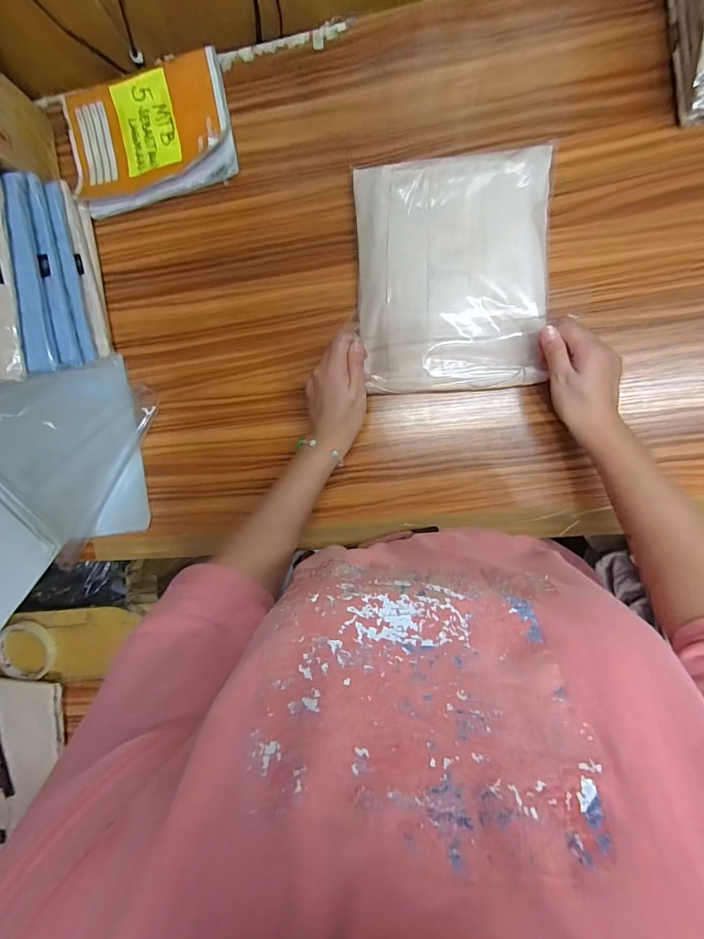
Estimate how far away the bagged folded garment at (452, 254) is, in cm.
45.0
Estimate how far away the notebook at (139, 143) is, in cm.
50.8
